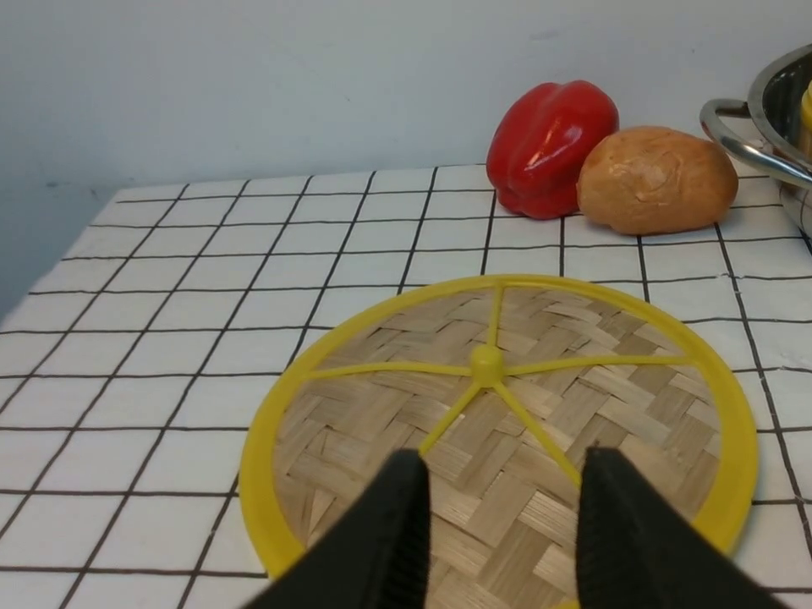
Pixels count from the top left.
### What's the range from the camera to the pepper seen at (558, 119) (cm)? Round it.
45

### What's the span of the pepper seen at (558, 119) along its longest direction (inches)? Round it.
4

